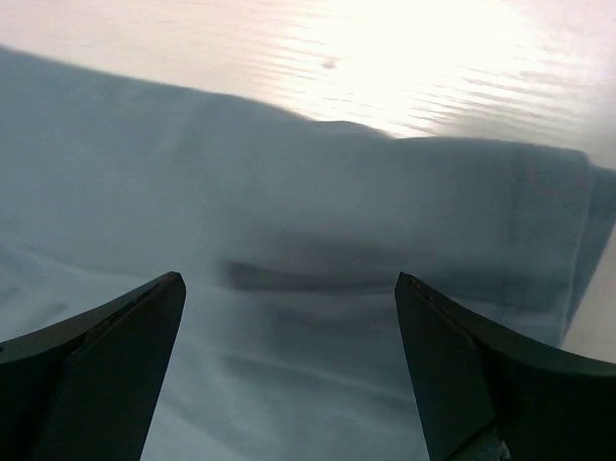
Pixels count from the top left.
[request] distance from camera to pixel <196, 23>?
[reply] ~18.0cm
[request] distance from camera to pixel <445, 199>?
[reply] ~16.1cm
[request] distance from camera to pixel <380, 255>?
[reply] ~17.5cm
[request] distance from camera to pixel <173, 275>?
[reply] ~13.9cm
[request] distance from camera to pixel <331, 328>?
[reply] ~19.0cm
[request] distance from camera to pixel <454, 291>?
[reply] ~16.7cm
